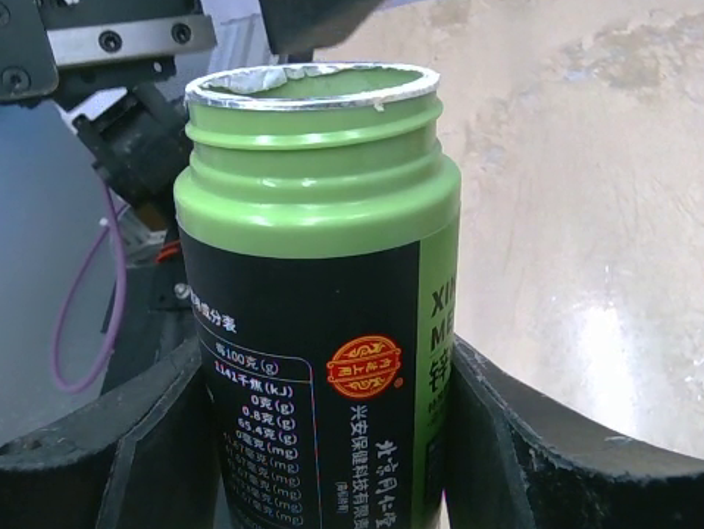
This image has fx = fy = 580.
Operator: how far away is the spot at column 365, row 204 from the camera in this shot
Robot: Approx. 8.1 cm
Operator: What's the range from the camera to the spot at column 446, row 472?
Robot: Approx. 12.8 cm
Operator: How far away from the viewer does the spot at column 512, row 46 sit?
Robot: Approx. 54.8 cm
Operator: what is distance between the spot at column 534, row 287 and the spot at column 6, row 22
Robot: Approx. 36.2 cm
